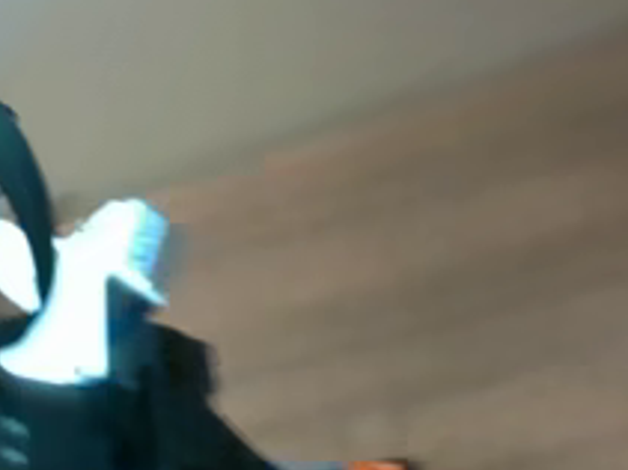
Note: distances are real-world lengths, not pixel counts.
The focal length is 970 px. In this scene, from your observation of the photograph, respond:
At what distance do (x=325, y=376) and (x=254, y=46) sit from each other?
0.280 metres

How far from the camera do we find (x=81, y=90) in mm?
682

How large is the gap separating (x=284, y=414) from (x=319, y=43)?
309mm

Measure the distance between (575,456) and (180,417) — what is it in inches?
9.14

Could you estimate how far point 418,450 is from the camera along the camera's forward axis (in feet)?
1.504

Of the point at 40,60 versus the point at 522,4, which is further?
the point at 522,4

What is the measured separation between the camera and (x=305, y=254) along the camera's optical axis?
1.992 ft

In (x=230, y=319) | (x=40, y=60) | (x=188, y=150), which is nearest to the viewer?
(x=230, y=319)

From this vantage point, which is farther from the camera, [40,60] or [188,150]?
[188,150]

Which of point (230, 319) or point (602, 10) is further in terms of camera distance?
point (602, 10)

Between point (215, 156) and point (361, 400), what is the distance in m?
0.294

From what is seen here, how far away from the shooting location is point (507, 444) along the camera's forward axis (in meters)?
0.453

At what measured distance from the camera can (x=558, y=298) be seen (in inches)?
20.81

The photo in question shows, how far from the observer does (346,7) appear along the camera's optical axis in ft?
2.299

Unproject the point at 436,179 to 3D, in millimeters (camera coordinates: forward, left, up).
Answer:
(644, -71, 33)

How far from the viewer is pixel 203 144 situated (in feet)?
2.383

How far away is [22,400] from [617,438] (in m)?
0.285

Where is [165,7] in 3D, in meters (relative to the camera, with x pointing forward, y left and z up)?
(0.669, 0.103, 0.155)

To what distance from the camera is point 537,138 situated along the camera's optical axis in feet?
2.153

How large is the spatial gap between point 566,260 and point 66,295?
32.5cm

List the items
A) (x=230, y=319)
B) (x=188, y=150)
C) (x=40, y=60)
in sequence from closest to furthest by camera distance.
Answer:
(x=230, y=319), (x=40, y=60), (x=188, y=150)

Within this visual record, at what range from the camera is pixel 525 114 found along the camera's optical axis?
2.245 feet

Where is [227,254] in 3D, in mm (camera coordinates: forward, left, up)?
(627, 56, -12)
